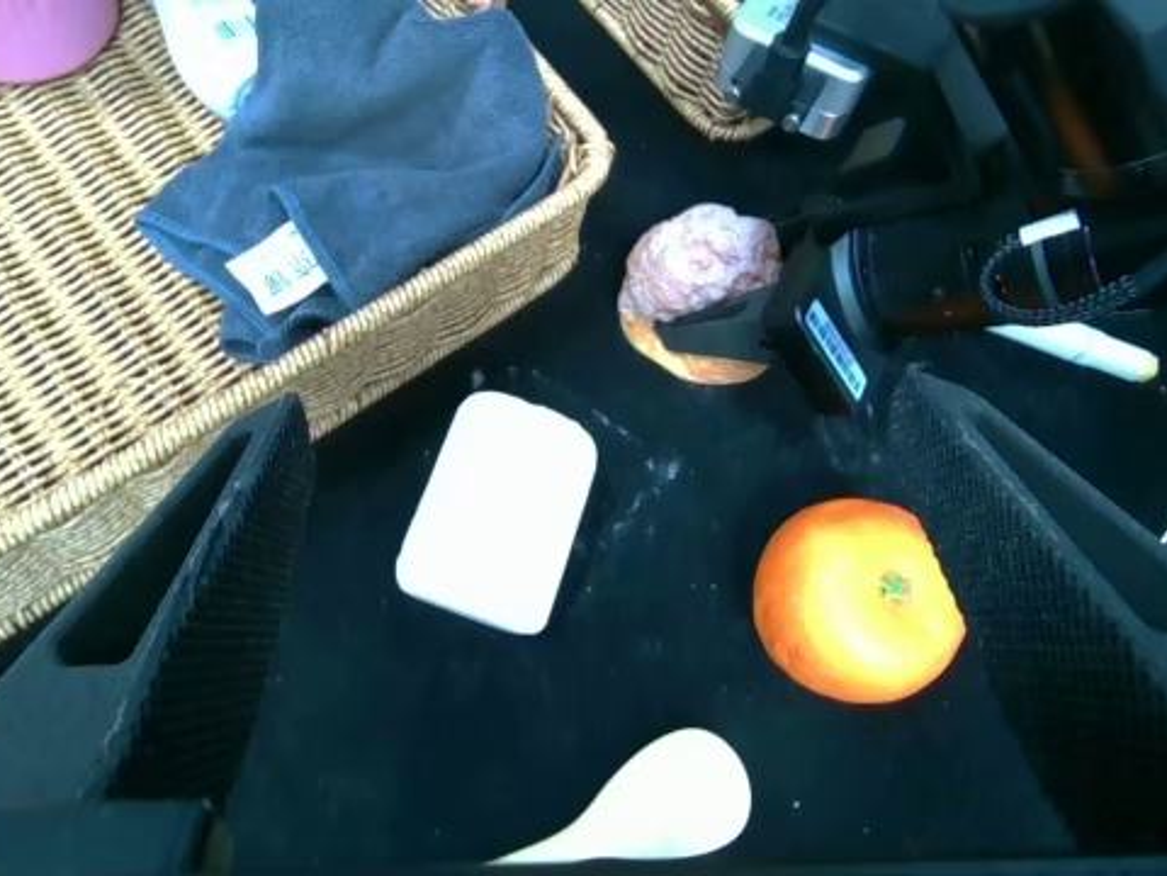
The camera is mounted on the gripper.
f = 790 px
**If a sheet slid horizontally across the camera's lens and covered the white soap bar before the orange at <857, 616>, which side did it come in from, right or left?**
left

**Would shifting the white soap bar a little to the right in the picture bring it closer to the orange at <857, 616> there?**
yes

